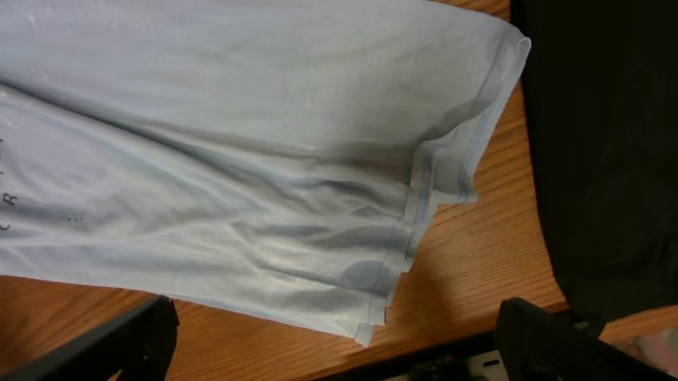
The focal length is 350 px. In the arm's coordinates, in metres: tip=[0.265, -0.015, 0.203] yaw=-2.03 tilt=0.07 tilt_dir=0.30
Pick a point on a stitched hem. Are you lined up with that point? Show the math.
Stitched hem: pixel (420, 211)
Spot straight below the gripper: (349, 138)
Error right in the image: about 0.064 m
Error up in the image: about -0.066 m
Image right, in the arm's axes = (cos(yaw), sin(yaw)) = (cos(-2.03), sin(-2.03)) = (-0.443, -0.896)
Image up, in the arm's axes = (-sin(yaw), cos(yaw)) = (0.896, -0.443)
Move = error right * image right + error up * image up = 0.064 * (-0.443, -0.896) + (-0.066) * (0.896, -0.443) = (-0.087, -0.028) m
Target = tip + move = (0.265, -0.015) + (-0.087, -0.028) = (0.178, -0.043) m
Distance to move = sqrt((-0.087)^2 + (-0.028)^2) = 0.091 m
Lined up (within 0.02 m)? 0.091 >= 0.02, so no
